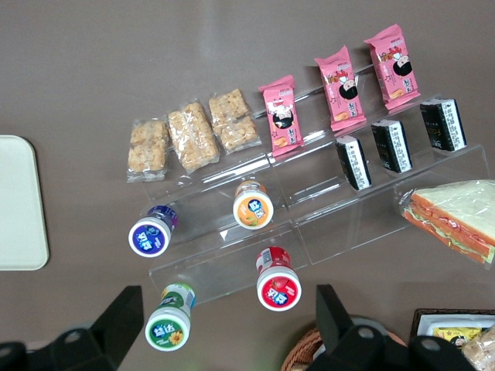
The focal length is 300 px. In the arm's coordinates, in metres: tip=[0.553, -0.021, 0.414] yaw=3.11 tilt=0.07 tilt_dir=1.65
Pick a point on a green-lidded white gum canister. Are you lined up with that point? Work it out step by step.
Green-lidded white gum canister: at (168, 324)
Going straight down, the gripper lands at: (244, 169)
Error right in the image ≈ -0.096 m
Error up in the image ≈ -0.162 m
Image right, in the arm's axes = (cos(yaw), sin(yaw)) = (cos(3.11), sin(3.11)) = (-1.000, 0.032)
Image up, in the arm's axes = (-sin(yaw), cos(yaw)) = (-0.032, -1.000)
Move = error right × image right + error up × image up = -0.096 × (-1.000, 0.032) + (-0.162) × (-0.032, -1.000) = (0.101, 0.159) m
Goal = tip + move = (0.553, -0.021) + (0.101, 0.159) = (0.654, 0.138) m
Length of the move = √(0.101² + 0.159²) = 0.188 m
Lined up (within 0.02 m)? 0.188 ≥ 0.02, so no
